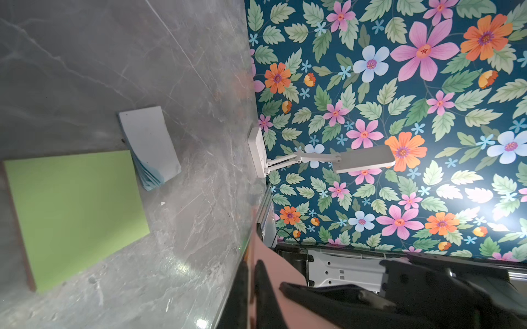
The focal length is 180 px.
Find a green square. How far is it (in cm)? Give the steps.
Position in the image: (75, 194)
Opposite edges: (66, 155), (93, 264)
Size in pixels = sqrt((93 - 66)**2 + (264 - 155)**2) = 112 px
Real size ~ 7.9 cm
Distance = focal length * real size / size in pixels = 180 * 7.9 / 112 = 12.7 cm
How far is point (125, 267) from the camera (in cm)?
16.6
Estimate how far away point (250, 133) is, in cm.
51.7
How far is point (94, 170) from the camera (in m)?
0.144
